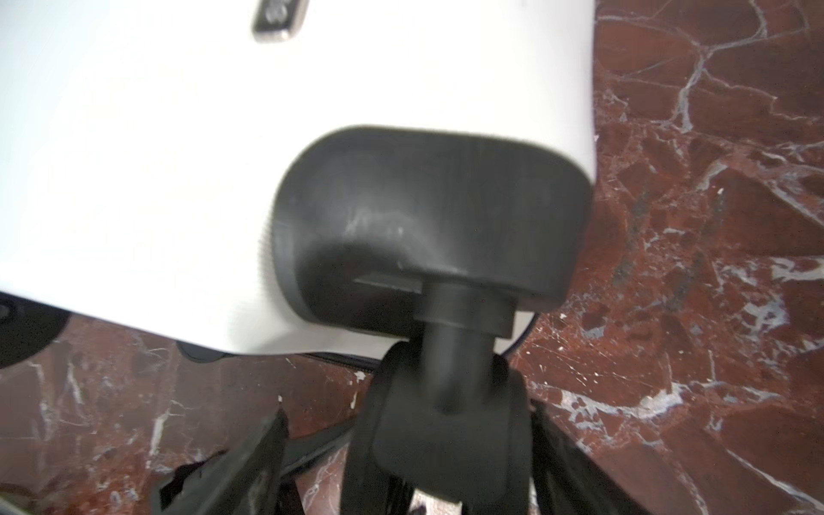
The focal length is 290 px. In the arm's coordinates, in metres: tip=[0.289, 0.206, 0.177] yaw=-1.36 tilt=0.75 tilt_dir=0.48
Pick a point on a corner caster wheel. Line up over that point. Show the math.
Corner caster wheel: pixel (445, 445)
Where the gripper would land: (397, 426)
Gap right in the image ~ 0.017 m
Gap up in the image ~ 0.003 m
Image right, in the arm's axes = (cos(yaw), sin(yaw)) = (cos(-1.36), sin(-1.36)) = (0.209, -0.978)
Image up, in the arm's axes = (-sin(yaw), cos(yaw)) = (0.978, 0.209)
Move = gap right * image right + gap up * image up = 0.017 * (0.209, -0.978) + 0.003 * (0.978, 0.209) = (0.006, -0.016) m
Goal = tip + move = (0.289, 0.206) + (0.006, -0.016) = (0.295, 0.190) m
Distance to move = sqrt(0.006**2 + (-0.016)**2) = 0.017 m
Lined up before the move (within 0.02 m)? 0.017 < 0.02, so yes
